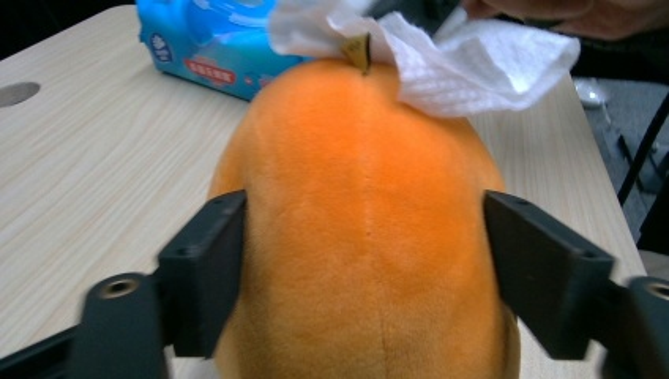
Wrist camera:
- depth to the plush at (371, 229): 73 mm
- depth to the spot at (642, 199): 1039 mm
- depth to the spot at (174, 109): 299 mm
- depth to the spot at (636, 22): 183 mm
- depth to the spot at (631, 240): 190 mm
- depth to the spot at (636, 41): 198 mm
